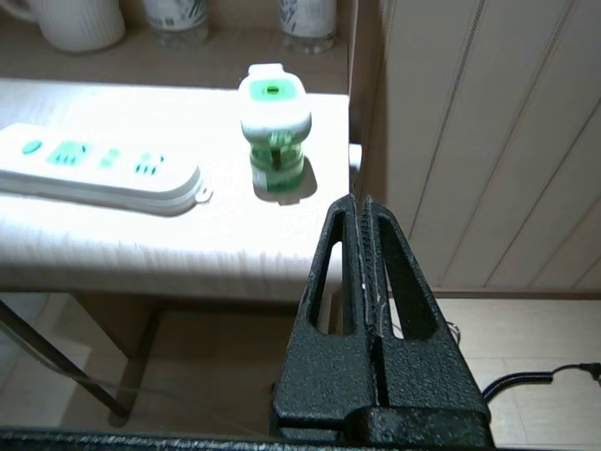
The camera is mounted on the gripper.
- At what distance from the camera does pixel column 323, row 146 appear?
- 36.0 centimeters.
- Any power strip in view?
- Yes.
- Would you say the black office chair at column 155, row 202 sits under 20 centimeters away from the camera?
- Black office chair not visible.
